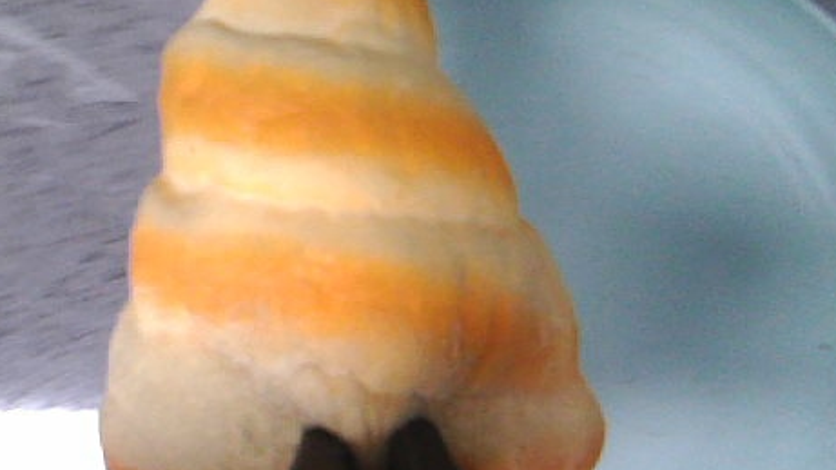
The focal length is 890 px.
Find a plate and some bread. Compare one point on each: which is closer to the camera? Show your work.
Plate: pixel (735, 182), depth: about 24.3 cm
Bread: pixel (340, 271), depth: about 12.3 cm
Compare the depths: 12.3 < 24.3
Closer: bread
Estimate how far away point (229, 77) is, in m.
0.131
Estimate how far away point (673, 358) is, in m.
0.245
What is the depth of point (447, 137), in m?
0.136
